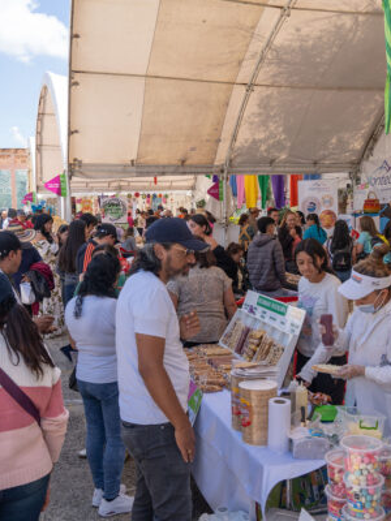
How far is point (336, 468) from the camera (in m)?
2.002
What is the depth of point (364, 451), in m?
1.892
